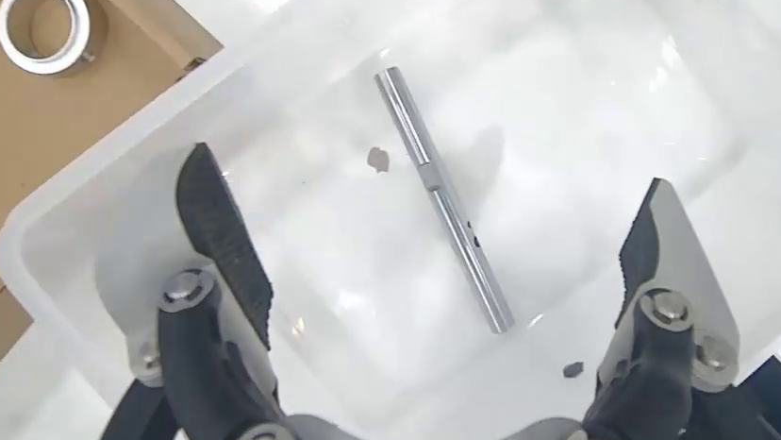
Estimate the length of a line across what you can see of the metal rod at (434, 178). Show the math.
Physical size ≈ 15.8 cm
Edge pixels: (384, 68), (505, 331)
Size in pixels = √((505 − 384)² + (331 − 68)²) = 289 px
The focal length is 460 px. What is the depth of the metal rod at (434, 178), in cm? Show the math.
Depth = focal length × physical size / size in pixels = 460 × 15.8 / 289 = 25.1 cm
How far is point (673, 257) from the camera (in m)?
0.098
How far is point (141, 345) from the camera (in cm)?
9.0
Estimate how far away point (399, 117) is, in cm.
24.1
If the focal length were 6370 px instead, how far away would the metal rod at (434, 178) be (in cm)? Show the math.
Depth = focal length × physical size / size in pixels = 6370 × 15.8 / 289 = 348.3 cm
